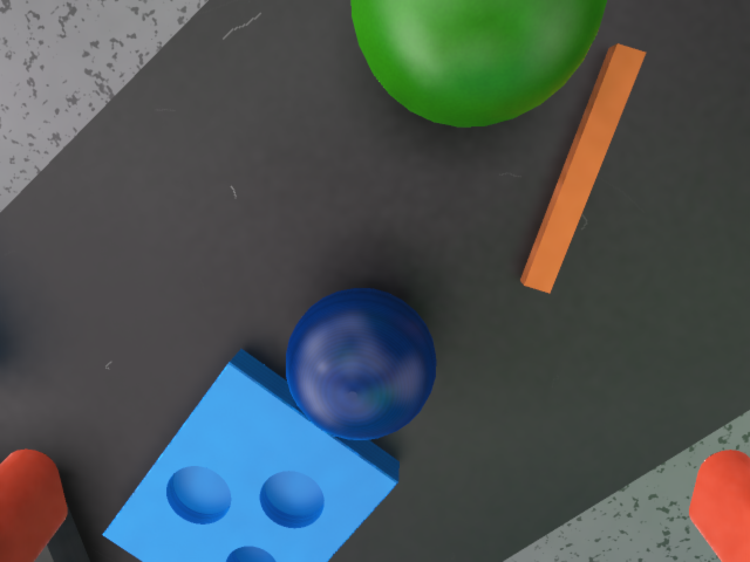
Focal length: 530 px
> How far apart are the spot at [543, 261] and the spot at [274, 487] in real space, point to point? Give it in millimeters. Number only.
116
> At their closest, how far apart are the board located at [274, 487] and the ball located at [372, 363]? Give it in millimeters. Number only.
10
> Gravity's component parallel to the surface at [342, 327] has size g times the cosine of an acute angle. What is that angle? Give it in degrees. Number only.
41
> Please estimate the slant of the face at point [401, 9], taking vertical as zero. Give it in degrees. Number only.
53
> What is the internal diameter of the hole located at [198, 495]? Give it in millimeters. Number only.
22
